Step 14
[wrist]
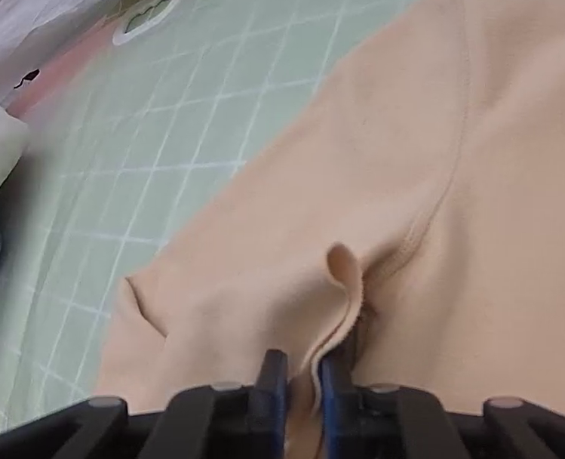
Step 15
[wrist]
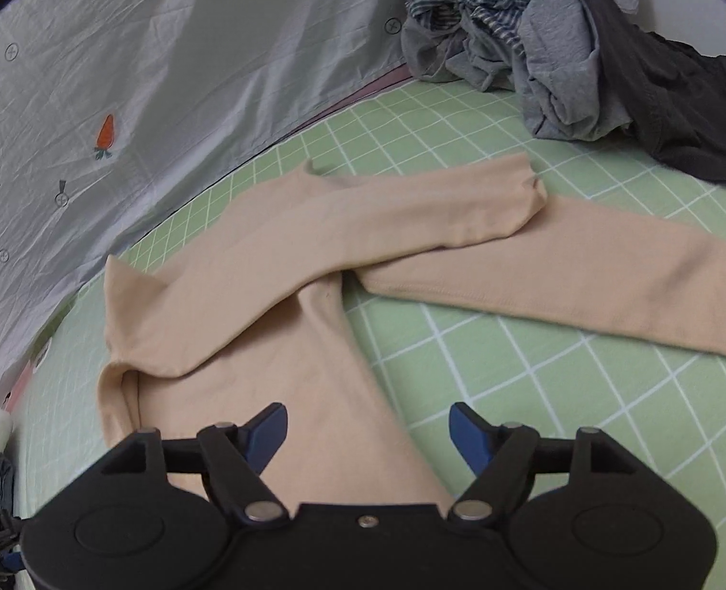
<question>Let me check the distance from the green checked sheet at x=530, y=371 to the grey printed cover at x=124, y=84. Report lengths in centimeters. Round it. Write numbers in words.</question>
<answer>Fifty-six centimetres.</answer>
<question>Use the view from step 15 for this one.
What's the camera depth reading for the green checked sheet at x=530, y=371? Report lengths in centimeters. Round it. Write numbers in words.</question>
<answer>Eighteen centimetres.</answer>
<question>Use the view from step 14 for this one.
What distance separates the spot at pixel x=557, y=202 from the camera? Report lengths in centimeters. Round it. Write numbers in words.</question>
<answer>Eighteen centimetres.</answer>
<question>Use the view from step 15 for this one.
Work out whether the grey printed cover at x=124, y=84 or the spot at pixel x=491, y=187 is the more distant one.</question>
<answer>The grey printed cover at x=124, y=84.</answer>
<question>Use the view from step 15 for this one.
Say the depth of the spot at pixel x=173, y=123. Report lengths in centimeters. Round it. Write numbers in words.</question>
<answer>Forty-two centimetres.</answer>
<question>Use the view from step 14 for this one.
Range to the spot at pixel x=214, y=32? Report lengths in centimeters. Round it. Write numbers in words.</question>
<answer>Thirty-seven centimetres.</answer>
